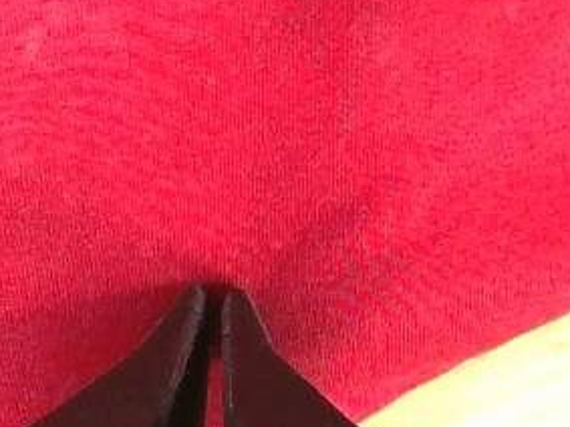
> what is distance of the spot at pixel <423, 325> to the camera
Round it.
Estimated at 16 cm.
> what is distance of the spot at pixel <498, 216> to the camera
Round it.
Estimated at 16 cm.
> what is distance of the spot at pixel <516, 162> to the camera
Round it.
Estimated at 15 cm.
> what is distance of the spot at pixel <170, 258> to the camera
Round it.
Estimated at 14 cm.
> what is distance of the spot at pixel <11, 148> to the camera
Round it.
Estimated at 13 cm.
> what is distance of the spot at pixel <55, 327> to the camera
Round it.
Estimated at 14 cm.
